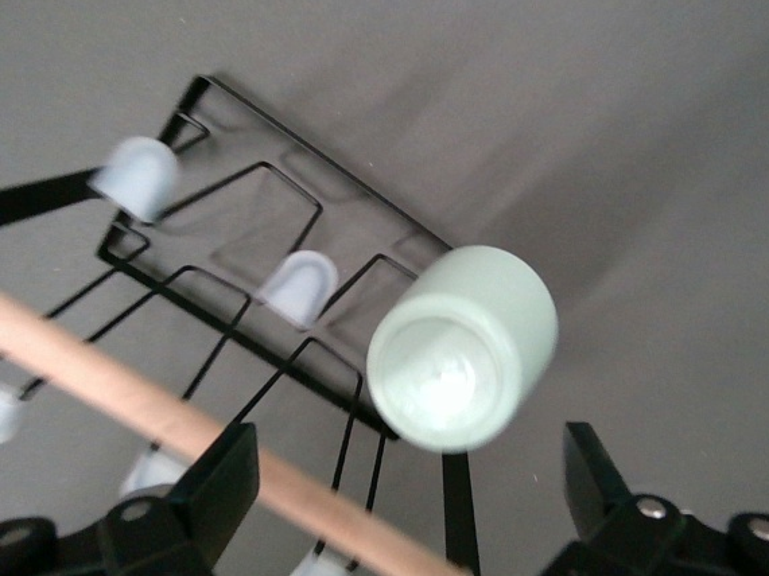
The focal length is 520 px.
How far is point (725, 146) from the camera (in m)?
0.315
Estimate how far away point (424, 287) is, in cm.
18.6
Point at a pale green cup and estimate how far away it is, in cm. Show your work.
Pixel: (463, 347)
Opposite edges: (401, 298), (523, 400)
Apparent size = √((523 - 401)² + (400 - 298)²) = 159 px
Real size ≈ 5.4 cm
Depth = focal length × real size / apparent size = 520 × 5.4 / 159 = 17.7 cm
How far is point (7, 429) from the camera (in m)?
0.183
